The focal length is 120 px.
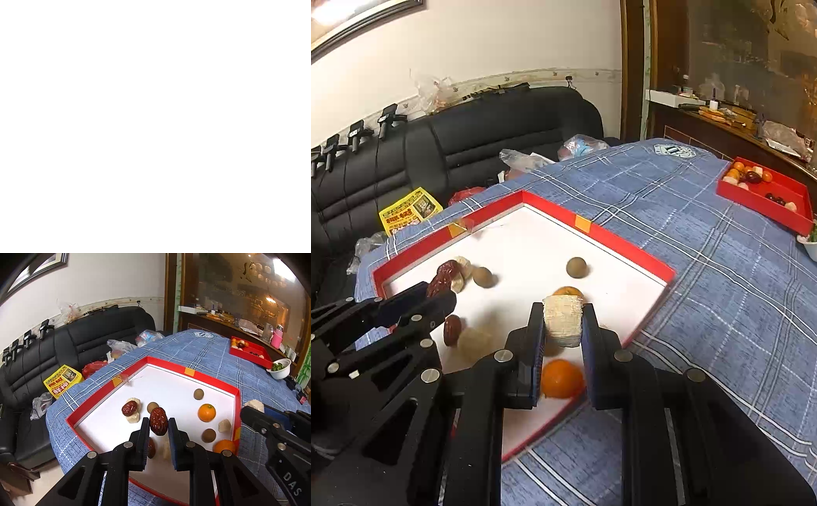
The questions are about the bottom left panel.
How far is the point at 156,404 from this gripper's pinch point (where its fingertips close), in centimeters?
7.6

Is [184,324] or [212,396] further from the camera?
[184,324]

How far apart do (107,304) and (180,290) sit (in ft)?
2.58

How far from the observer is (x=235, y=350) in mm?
436

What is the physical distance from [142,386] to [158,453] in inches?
5.99

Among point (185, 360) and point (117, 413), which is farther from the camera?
point (185, 360)

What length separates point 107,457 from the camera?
0.229ft

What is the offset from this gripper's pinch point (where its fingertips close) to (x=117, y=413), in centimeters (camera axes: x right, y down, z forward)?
(-6.9, 0.6, 7.7)

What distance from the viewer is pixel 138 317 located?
108.0cm

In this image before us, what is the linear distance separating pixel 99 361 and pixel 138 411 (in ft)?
2.27

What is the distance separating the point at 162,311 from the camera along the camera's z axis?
140.8 cm

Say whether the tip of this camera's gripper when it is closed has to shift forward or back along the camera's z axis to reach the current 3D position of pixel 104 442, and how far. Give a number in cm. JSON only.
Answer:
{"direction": "forward", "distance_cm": 3.4}

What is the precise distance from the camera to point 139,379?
28.4 cm

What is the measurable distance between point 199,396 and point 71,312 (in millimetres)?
1222

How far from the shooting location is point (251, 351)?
0.50m

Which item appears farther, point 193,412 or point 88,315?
point 88,315

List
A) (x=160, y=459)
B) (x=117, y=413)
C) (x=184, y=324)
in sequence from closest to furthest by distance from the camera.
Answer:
(x=160, y=459)
(x=117, y=413)
(x=184, y=324)

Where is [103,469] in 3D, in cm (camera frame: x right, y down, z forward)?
(-3.7, 5.4, 6.4)

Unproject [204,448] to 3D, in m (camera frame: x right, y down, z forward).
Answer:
(0.033, 0.040, 0.071)

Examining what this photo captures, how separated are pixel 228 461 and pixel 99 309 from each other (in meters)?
1.38

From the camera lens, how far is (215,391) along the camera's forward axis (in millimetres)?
266

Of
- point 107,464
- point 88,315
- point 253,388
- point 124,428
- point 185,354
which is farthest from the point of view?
point 88,315

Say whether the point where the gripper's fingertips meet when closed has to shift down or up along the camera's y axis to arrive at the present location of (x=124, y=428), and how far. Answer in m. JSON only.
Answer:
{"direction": "down", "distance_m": 0.027}

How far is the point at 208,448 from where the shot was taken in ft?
0.54

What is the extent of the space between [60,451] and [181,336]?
2.035ft

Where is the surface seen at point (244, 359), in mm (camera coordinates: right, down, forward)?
(405, -145, 426)

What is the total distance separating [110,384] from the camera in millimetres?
234
